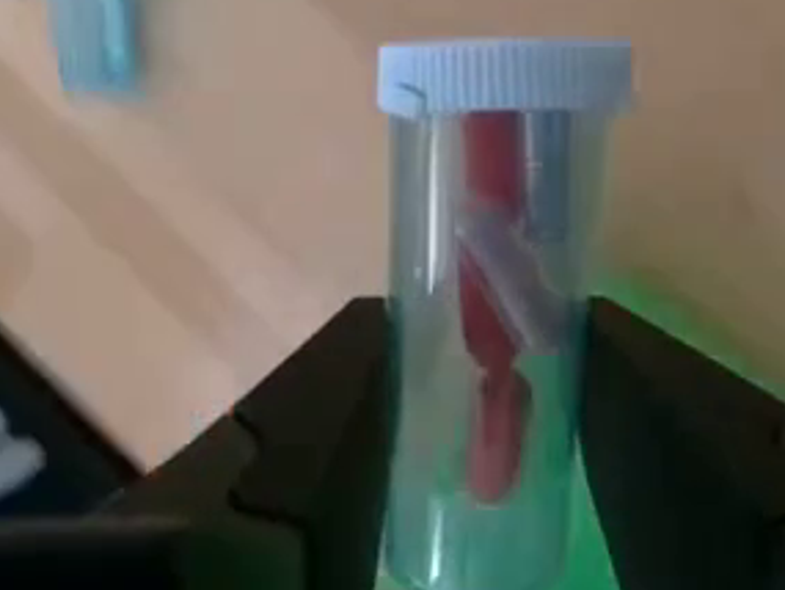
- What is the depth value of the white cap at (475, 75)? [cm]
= 8.8
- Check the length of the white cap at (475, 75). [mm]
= 26
